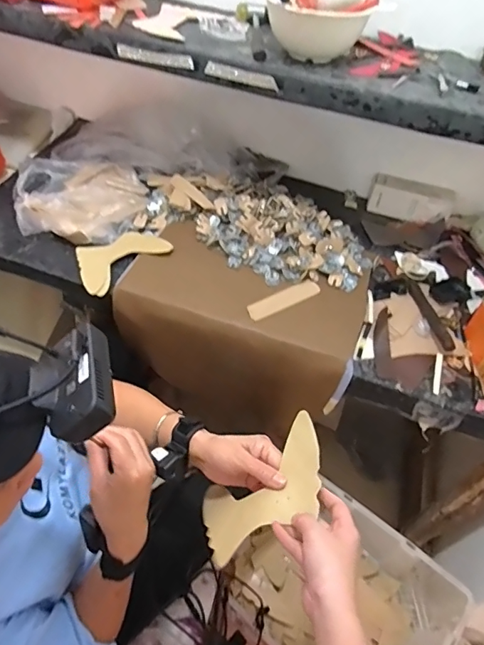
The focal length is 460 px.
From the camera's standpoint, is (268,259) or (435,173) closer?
(268,259)

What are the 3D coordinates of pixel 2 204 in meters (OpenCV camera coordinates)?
(-0.575, -0.284, 1.105)

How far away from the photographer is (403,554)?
1.073 meters

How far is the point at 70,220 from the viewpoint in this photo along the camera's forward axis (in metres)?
1.045

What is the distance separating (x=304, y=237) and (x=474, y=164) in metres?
0.526

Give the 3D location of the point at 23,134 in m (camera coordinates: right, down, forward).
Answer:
(-0.618, -0.532, 1.300)

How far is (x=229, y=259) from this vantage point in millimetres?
1043

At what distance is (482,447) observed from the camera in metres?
1.343

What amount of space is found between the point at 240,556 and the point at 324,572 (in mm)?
764

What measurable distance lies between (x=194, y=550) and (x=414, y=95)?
35.37 inches

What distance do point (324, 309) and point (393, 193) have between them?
0.440 metres

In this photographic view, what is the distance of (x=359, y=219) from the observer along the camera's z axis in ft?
4.011

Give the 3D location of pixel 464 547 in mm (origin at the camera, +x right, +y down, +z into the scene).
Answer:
(577, 583, 1209)

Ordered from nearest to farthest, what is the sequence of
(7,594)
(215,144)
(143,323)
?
1. (7,594)
2. (143,323)
3. (215,144)

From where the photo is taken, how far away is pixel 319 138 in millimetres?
1280

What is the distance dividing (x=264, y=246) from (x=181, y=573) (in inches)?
27.12

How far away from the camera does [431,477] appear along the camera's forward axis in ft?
5.021

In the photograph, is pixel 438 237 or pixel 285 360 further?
pixel 438 237

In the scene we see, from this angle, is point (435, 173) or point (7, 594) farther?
point (435, 173)

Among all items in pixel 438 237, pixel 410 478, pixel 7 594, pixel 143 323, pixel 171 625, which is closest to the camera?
pixel 7 594

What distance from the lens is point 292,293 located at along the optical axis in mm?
998

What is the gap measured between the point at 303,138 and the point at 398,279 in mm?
514

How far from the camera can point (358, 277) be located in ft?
3.439
